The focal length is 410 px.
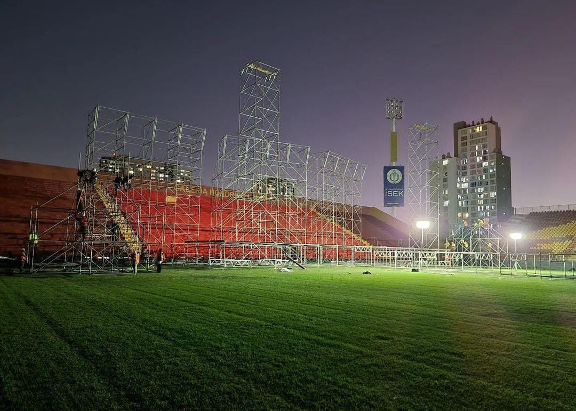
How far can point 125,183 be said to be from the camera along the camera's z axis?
18.3 m

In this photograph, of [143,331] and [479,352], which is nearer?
[479,352]

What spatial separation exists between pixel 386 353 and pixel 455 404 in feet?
4.48

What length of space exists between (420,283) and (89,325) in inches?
411

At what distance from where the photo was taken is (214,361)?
401 cm

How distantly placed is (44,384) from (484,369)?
381 cm

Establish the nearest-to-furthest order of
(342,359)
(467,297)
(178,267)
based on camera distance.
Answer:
(342,359) → (467,297) → (178,267)

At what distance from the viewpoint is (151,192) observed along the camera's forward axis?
32.4 m

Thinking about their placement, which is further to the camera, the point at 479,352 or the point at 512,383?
the point at 479,352

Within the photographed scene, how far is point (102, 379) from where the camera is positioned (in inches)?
135

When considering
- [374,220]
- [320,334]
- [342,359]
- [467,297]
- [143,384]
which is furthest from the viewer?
[374,220]

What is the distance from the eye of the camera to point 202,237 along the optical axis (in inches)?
1166

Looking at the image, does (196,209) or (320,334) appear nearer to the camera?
(320,334)

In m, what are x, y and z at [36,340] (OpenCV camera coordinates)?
(-2.87, 1.54, 4.71)

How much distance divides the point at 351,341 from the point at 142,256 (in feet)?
64.5

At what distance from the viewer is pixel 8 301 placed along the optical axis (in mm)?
7617

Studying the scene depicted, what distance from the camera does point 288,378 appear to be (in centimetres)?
350

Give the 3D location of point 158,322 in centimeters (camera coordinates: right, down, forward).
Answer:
(-184, 167, 586)

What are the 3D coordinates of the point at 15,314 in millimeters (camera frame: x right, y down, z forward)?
(-4157, 1669, 6305)

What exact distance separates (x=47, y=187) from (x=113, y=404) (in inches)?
1217

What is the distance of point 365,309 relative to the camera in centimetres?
734

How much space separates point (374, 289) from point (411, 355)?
7.04 m

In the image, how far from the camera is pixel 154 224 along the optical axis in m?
25.7
